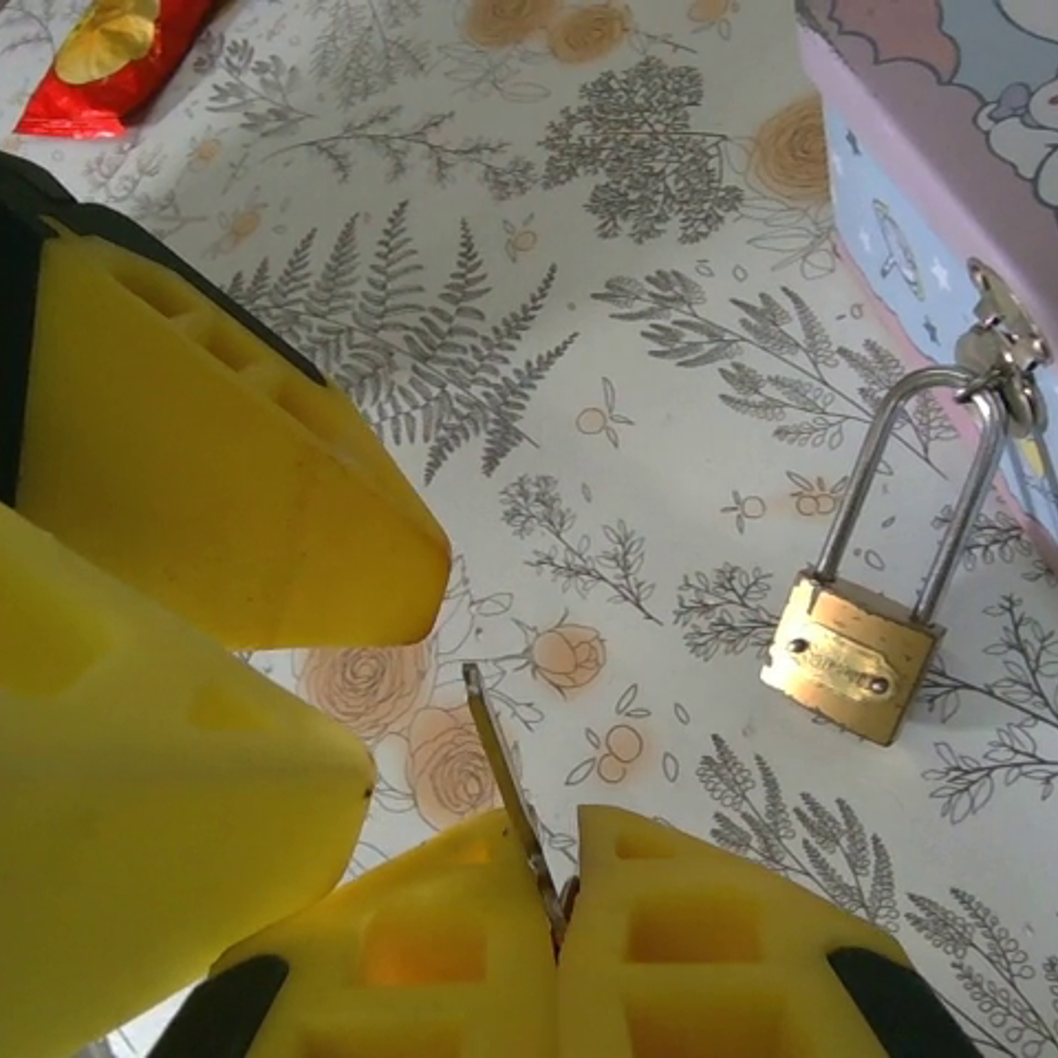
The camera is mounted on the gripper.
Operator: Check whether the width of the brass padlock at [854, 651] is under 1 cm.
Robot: no
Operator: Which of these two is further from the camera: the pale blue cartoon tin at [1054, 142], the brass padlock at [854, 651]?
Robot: the brass padlock
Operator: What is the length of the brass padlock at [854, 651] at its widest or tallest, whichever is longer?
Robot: 7.1 cm
